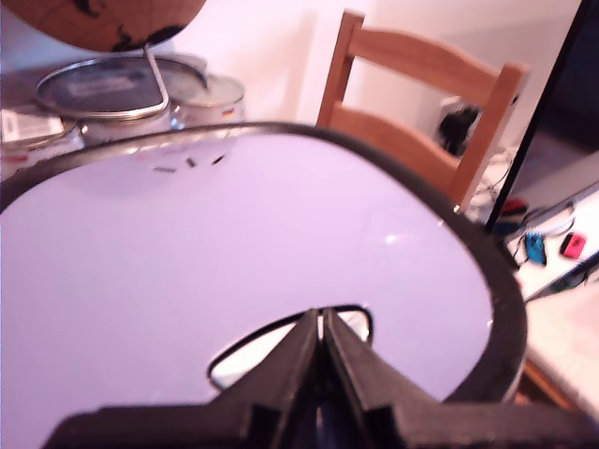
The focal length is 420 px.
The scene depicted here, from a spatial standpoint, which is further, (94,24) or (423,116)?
(423,116)

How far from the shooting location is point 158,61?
58.2cm

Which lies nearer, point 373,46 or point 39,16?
point 39,16

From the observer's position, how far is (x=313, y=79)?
0.843 m

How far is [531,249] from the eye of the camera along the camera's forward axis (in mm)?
1002

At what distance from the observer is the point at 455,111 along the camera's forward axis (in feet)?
3.773

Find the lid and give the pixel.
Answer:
(234, 242)

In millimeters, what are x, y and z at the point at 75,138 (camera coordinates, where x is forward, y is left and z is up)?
(441, 235, 87)

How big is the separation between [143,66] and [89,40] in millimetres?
162

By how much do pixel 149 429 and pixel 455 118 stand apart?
1197 millimetres

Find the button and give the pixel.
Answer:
[244,354]

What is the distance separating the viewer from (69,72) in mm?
535

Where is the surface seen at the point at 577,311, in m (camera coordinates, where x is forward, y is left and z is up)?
(0.763, -0.492, -0.160)

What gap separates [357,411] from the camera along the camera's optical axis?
78 millimetres

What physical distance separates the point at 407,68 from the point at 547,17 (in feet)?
2.478

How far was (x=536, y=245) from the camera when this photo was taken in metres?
1.016

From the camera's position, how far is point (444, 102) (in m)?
1.111

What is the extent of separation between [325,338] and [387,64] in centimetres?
66.5

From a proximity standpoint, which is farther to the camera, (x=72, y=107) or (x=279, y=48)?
(x=279, y=48)
